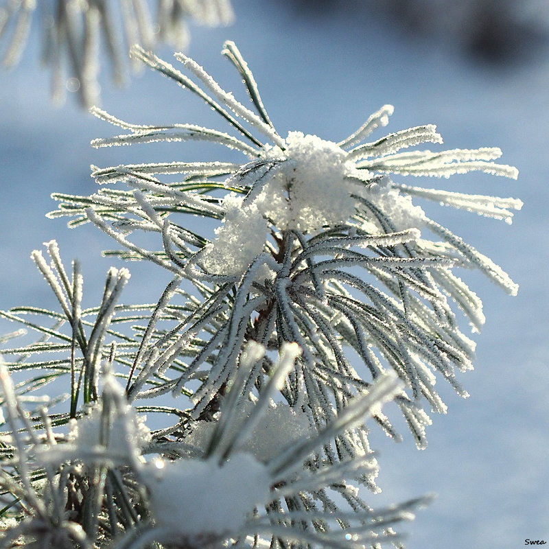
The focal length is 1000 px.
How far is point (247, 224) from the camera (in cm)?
30.1
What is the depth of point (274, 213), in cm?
31.5
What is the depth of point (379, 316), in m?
0.303
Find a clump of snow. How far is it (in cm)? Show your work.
Position in the image: (205, 495)
Edges: (150, 500), (268, 488)
Apparent size = √((268 − 150)² + (500 − 488)²) = 119 px
Real size ≈ 2.6 cm
Distance from the camera = focal length × real size ÷ apparent size = 1000 × 2.6 ÷ 119 = 21.8 cm
